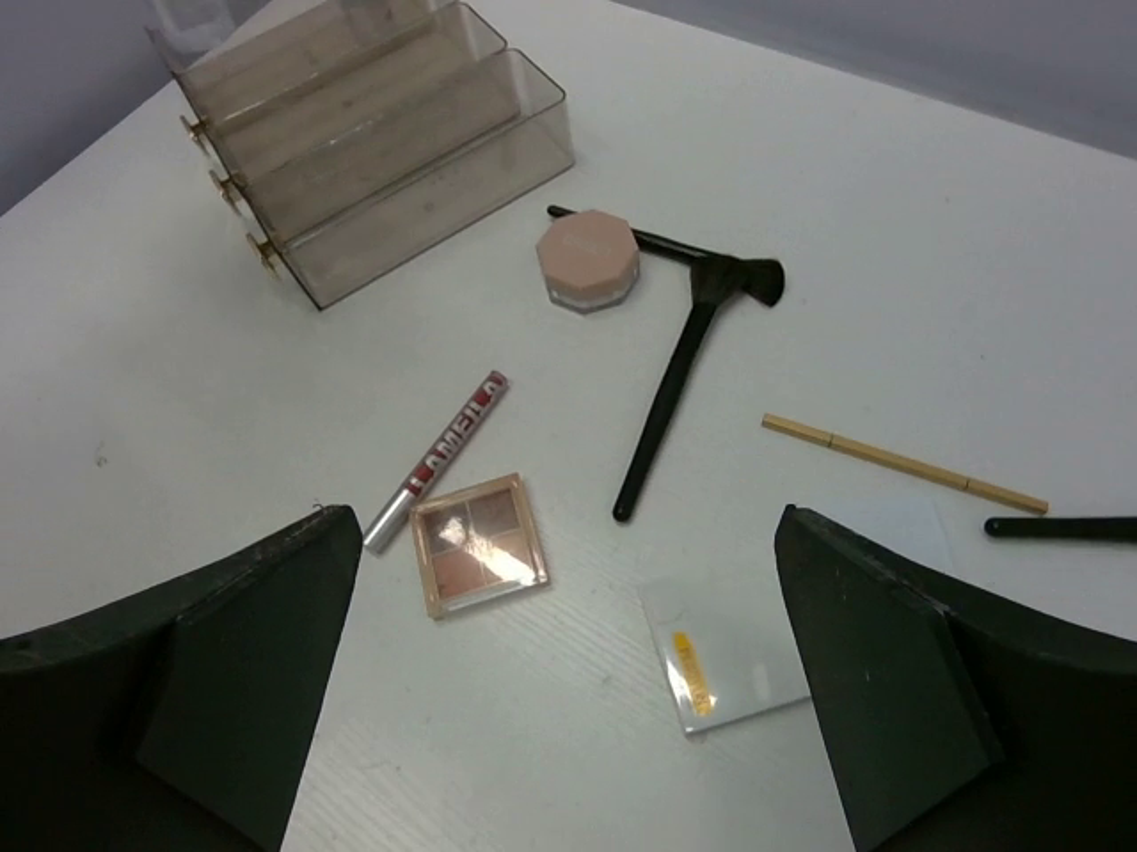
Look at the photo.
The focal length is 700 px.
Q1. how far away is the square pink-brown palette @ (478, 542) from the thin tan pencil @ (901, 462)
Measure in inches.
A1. 9.4 in

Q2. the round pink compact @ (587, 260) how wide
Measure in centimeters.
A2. 6.3 cm

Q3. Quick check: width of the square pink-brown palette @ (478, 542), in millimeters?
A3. 67 mm

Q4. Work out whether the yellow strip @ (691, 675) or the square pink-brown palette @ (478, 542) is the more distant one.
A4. the square pink-brown palette

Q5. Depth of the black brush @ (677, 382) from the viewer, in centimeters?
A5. 41.8 cm

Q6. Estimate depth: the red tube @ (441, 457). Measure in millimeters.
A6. 418 mm

